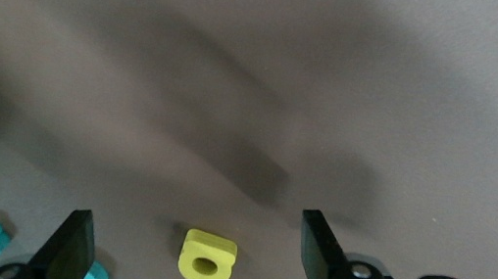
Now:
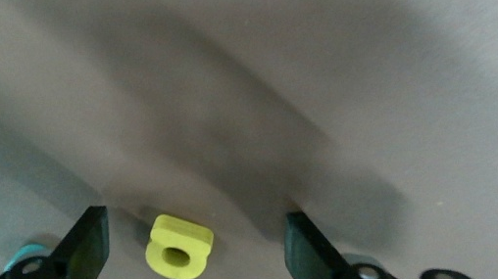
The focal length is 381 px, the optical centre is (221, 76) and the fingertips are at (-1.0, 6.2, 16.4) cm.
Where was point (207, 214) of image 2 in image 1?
[231, 229]
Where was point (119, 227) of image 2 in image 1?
[154, 241]
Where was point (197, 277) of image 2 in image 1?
out of view
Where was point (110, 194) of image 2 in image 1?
[147, 210]
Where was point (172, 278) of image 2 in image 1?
out of view
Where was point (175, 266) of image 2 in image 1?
[205, 275]
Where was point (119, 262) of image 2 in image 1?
[152, 272]
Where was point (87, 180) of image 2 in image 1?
[128, 197]
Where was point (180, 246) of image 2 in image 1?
[208, 256]
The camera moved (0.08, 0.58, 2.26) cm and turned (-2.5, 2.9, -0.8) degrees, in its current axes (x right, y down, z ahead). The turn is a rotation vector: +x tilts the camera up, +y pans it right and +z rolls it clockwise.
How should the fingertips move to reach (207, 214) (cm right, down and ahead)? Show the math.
Match in image 1: (231, 229)
Lens distortion: small
Corrected for the turn = (231, 229) rotated by (2.5, -2.9, 0.8) degrees = (210, 210)
Disparity in y = 210 - 214 = -4 px, too small to triangulate
Depth by eye ≈ 14.8 cm
Right of the camera = (x - centre x) * depth / focal length = (207 - 221) * 14.8 / 381 = -0.5 cm
Down from the camera = (y - centre y) * depth / focal length = (214 - 76) * 14.8 / 381 = 5.4 cm
From the fingertips = (right, down, depth) - fingertips = (-0.5, 5.4, 14.8) - (-1.0, 6.2, 16.4) = (0.5, -0.8, -1.6) cm
Between the fingers? yes
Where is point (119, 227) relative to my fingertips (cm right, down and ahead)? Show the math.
Match in image 1: (154, 241)
Lens distortion: small
Corrected for the turn = (154, 241) rotated by (2.5, -2.9, 0.8) degrees = (133, 222)
Disparity in x = 133 - 119 = 14 px
Pixels from centre = 133 - 221 = -88 px
Depth = (focal length * move right - pixels from centre * move ahead) / disparity = (381 * 0.08 - (-88) * 2.26) / 14 = (30.48 - (-198.88)) / 14 = 229.36 / 14 = 16.4 cm
Right of the camera = (x - centre x) * depth / focal length = (119 - 221) * 16.4 / 381 = -4.4 cm
Down from the camera = (y - centre y) * depth / focal length = (227 - 76) * 16.4 / 381 = 6.5 cm
From the fingertips = (right, down, depth) - fingertips = (-4.4, 6.5, 16.4) - (-1.0, 6.2, 16.4) = (-3.4, 0.3, 0.0) cm
Between the fingers? maybe
